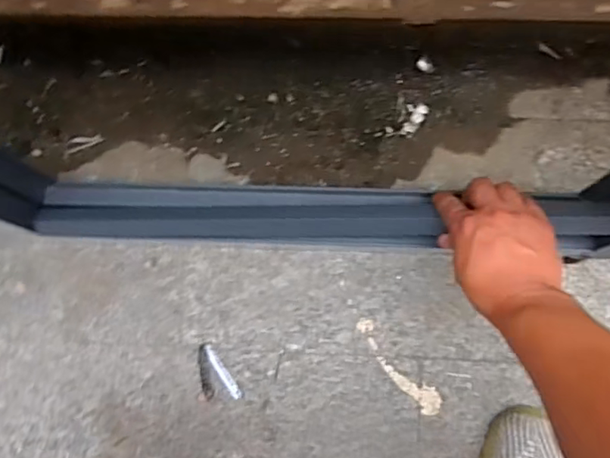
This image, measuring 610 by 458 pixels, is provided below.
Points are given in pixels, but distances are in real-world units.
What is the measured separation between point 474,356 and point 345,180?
26.9cm

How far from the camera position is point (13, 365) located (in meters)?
0.738

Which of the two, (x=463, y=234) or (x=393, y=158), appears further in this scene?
(x=393, y=158)

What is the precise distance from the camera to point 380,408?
0.697 m

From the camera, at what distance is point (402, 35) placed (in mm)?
714

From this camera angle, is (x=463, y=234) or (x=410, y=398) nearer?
(x=463, y=234)

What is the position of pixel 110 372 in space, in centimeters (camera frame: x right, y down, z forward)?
(-24.7, 18.3, 72.9)

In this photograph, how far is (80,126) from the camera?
753 mm

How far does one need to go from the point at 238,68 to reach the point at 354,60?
146 millimetres

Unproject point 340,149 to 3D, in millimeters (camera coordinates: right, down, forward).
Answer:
(44, -99, 721)

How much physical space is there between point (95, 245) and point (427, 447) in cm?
48.5

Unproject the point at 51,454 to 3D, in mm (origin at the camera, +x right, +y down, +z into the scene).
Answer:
(-322, 288, 725)

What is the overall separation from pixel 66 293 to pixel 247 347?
243 millimetres

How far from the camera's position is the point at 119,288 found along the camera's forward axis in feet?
2.398

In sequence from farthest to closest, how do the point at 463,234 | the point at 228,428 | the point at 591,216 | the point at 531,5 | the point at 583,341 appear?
the point at 228,428 > the point at 591,216 > the point at 463,234 > the point at 531,5 > the point at 583,341

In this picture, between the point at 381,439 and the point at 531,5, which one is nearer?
the point at 531,5

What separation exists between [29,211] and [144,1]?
12.24 inches

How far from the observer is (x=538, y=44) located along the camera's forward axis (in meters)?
0.709

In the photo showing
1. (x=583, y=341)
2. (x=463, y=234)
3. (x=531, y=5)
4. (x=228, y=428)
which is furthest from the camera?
(x=228, y=428)

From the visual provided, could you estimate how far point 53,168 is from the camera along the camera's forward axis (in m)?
0.747

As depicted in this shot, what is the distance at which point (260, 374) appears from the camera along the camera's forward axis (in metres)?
0.713

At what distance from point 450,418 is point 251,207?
0.359m

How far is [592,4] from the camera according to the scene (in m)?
0.480
